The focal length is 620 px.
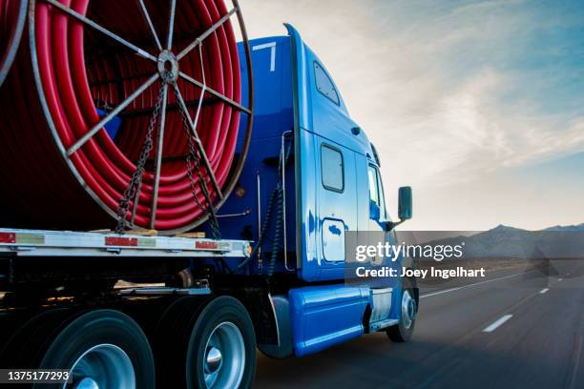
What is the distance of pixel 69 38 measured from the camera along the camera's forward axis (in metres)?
4.05

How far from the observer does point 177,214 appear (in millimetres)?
5059

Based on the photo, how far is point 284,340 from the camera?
235 inches

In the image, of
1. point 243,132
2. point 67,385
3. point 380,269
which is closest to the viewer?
point 67,385

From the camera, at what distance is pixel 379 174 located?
29.2 feet

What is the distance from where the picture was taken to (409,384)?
6309 millimetres

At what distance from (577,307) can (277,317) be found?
1097 centimetres

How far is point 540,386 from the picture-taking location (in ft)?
20.9

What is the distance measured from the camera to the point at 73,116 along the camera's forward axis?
3.97 meters

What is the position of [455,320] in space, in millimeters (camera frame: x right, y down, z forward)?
(3124, 2414, 11828)

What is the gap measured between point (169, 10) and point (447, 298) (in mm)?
13586

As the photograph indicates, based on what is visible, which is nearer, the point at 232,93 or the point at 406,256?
the point at 232,93

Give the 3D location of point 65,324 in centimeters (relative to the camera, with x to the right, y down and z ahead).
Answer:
(-126, 73, 345)

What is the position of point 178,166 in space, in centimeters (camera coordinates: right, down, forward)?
(-99, -25, 542)

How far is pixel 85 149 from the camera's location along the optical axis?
13.4ft

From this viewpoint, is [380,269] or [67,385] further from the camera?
[380,269]

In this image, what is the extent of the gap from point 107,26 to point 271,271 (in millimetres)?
2808

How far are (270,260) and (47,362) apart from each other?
3.31 m

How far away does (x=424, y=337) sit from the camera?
9.73 m

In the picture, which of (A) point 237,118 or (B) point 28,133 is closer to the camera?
(B) point 28,133

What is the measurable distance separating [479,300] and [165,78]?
13.4 metres

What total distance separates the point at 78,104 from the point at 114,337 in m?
1.55

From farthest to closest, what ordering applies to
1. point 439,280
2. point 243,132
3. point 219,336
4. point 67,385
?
1. point 439,280
2. point 243,132
3. point 219,336
4. point 67,385
